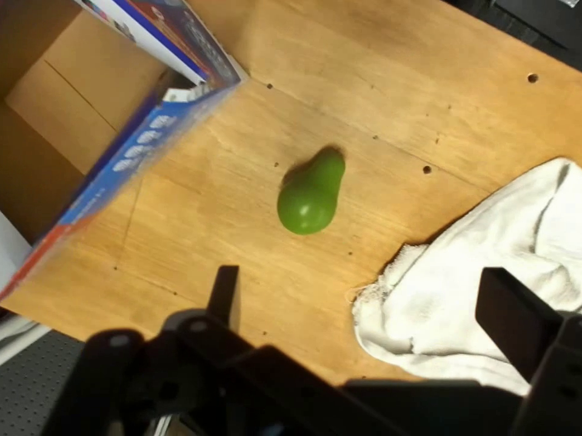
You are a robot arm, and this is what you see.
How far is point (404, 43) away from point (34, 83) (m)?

0.411 m or so.

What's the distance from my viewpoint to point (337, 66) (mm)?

That's 464 mm.

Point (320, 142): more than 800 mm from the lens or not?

no

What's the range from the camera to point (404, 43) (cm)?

About 44.9 cm.

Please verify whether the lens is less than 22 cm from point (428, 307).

no

